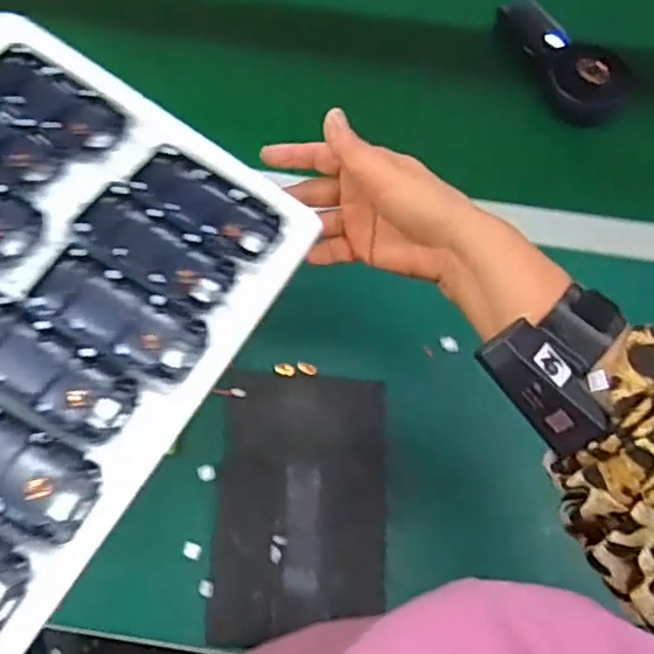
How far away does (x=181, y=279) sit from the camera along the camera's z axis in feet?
1.305

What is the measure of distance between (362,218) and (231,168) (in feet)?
0.306

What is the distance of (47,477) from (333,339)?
382mm

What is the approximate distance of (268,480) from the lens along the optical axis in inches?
23.37

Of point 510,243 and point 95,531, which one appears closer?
point 95,531

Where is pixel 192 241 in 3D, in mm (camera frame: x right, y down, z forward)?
(-79, -51, 401)

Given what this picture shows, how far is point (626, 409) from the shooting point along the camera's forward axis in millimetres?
377

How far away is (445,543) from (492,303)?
0.299m

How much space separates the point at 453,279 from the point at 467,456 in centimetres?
25.2

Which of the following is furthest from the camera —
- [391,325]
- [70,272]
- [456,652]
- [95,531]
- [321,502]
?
[391,325]

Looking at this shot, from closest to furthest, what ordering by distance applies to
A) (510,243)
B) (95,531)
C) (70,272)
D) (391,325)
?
(95,531), (70,272), (510,243), (391,325)

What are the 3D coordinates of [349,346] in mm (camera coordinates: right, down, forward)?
(21, 17, 678)

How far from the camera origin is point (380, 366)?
2.203 ft

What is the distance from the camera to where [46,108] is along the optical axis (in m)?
0.405

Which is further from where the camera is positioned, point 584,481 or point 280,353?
point 280,353

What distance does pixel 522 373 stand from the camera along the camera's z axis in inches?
14.74

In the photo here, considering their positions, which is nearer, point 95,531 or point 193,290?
point 95,531

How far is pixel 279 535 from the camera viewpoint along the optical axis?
0.580 m

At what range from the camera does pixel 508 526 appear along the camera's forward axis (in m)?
0.617

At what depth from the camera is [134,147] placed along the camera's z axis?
1.380 feet

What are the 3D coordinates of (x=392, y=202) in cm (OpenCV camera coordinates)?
(3.9, -7.6, 42.2)

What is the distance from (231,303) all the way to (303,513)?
10.00 inches

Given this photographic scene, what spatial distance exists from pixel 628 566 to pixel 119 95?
396mm
